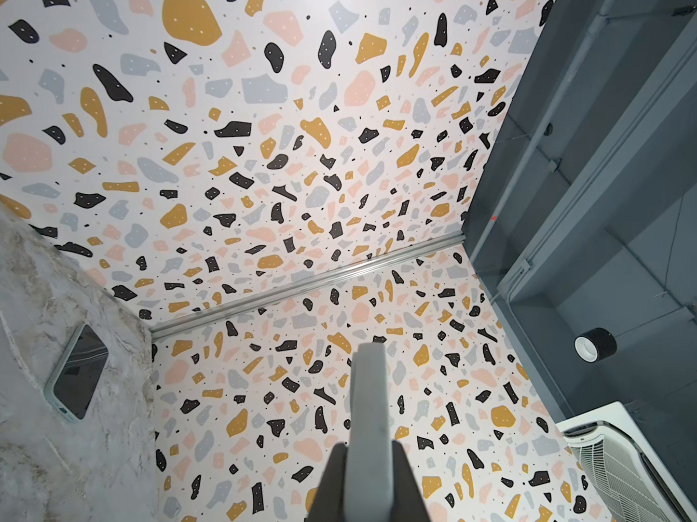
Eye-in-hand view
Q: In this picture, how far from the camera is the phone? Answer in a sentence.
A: The camera is 19.0 inches from the phone.
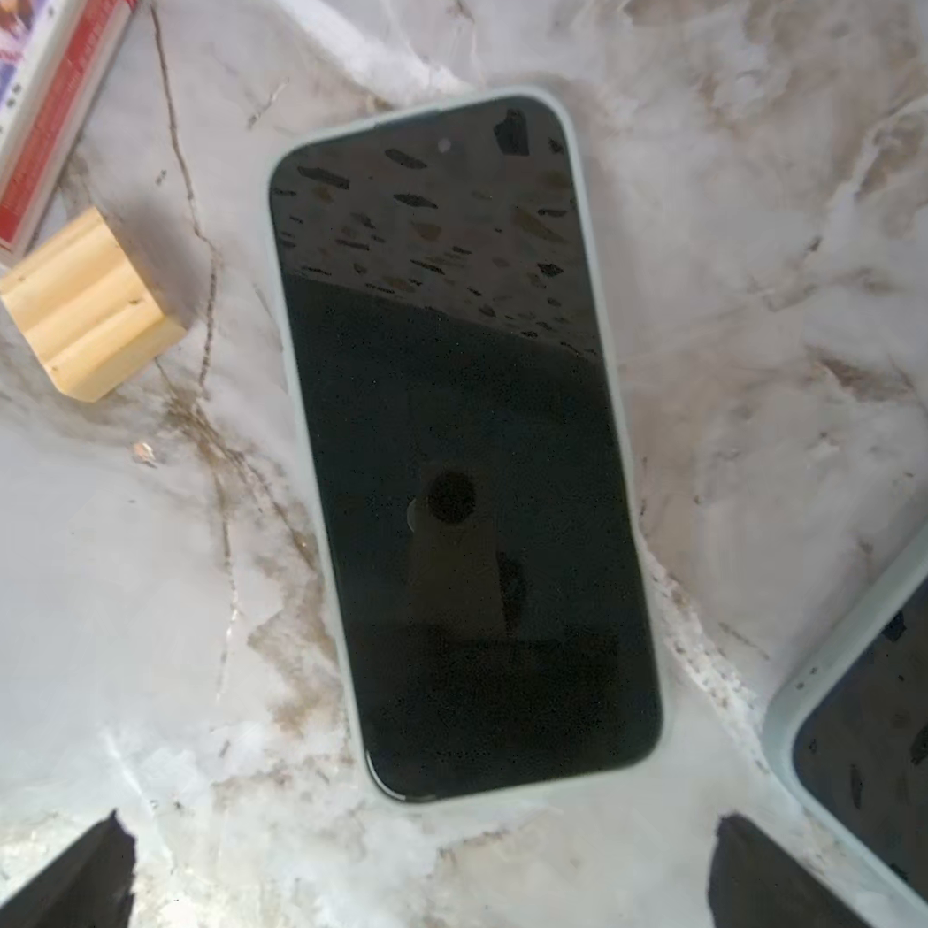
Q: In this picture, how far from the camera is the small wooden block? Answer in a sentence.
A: The camera is 5.4 inches from the small wooden block.
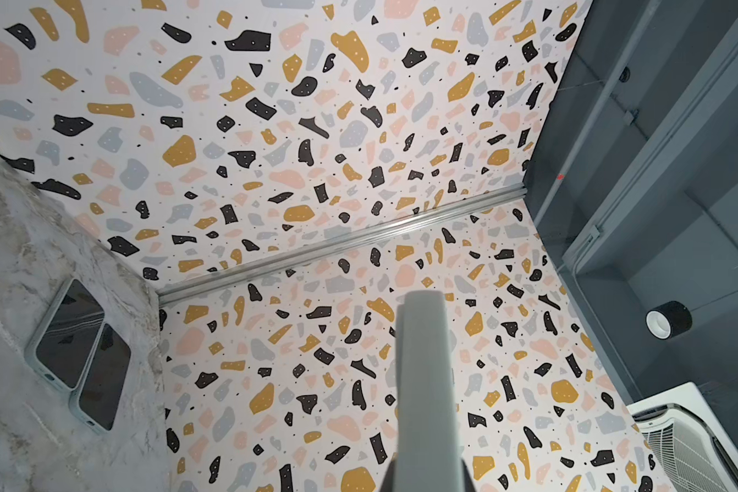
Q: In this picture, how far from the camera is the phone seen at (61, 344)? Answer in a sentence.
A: The camera is 18.5 inches from the phone seen at (61, 344).
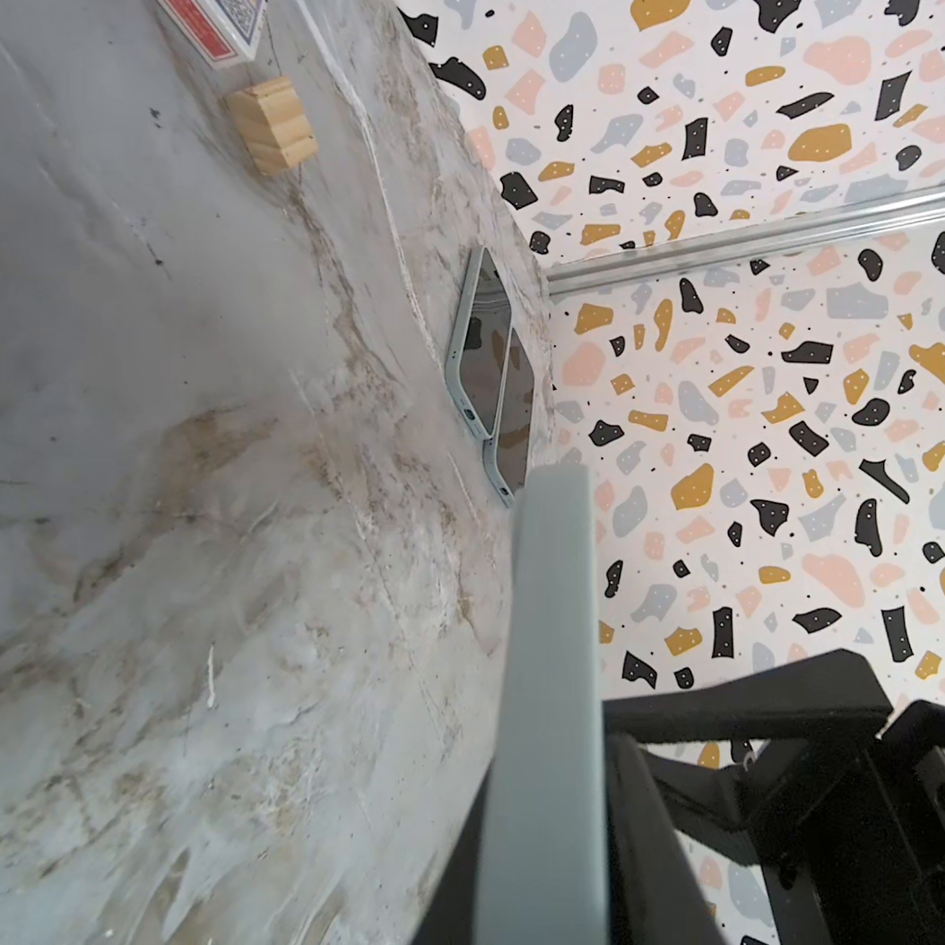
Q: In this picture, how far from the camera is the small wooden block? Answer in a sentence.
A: The camera is 9.7 inches from the small wooden block.
